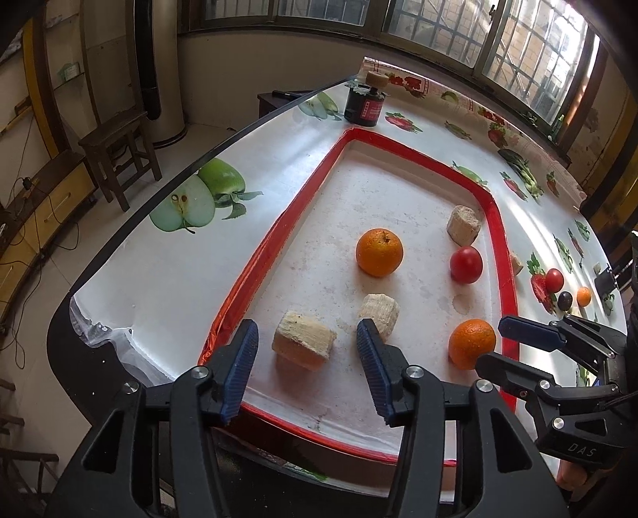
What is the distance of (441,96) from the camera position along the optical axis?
414 millimetres

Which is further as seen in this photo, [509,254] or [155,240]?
[509,254]

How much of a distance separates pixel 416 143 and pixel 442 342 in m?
0.323

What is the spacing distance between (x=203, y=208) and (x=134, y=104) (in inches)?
74.56

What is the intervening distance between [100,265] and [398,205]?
0.889ft

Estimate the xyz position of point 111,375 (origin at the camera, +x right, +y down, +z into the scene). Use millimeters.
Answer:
(-124, 73, 107)

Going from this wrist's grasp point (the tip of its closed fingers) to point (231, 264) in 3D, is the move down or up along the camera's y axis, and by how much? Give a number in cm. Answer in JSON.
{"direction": "up", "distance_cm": 3.3}

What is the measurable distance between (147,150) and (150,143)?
44 millimetres

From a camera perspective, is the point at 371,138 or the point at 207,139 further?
the point at 207,139

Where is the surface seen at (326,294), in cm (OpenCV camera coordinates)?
(1.4, 2.2, 16.7)

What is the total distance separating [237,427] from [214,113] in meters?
2.046

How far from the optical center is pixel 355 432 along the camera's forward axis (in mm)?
118

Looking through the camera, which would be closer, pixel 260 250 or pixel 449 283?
pixel 260 250

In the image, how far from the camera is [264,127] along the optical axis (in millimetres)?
250

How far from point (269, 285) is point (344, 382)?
3.17 inches

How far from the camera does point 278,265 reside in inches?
6.85

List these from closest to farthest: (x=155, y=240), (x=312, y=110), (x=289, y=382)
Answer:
1. (x=289, y=382)
2. (x=155, y=240)
3. (x=312, y=110)

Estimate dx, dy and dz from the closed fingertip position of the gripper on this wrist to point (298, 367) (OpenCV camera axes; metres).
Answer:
(-0.005, 0.028, 0.006)

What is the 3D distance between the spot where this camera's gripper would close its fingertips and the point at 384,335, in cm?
4.6

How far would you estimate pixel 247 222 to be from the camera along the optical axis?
19.5 cm

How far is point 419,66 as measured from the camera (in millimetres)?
884

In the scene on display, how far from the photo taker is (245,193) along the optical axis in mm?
211

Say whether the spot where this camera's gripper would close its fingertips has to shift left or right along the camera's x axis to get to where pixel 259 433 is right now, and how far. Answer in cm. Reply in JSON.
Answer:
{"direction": "left", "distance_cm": 2.4}

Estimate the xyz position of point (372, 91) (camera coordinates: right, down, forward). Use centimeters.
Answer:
(10.3, -26.4, 30.6)

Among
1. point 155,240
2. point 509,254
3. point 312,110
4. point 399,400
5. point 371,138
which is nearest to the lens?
point 399,400

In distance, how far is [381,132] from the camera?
34.1 cm

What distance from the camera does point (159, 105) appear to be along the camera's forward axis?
1226 millimetres
